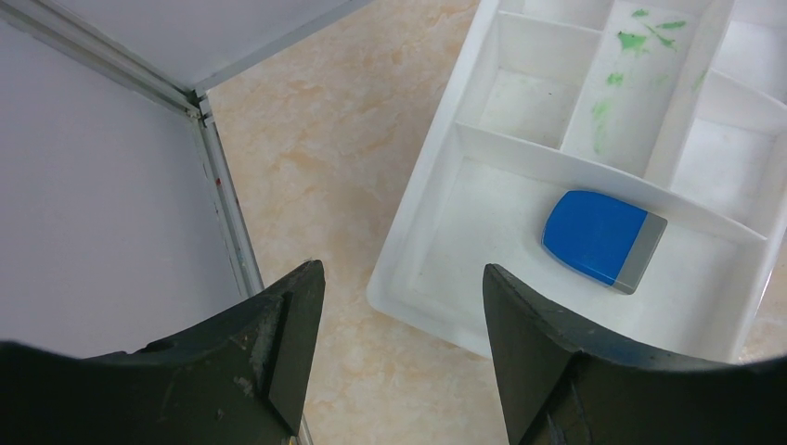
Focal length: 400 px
Query: To slide the white plastic compartment tray @ (x=615, y=97) to the horizontal centre of the photo, which way should it move, left or right?
Result: left
Query: Would a small move of the gripper to the camera's right take it farther from the eraser?
Result: no
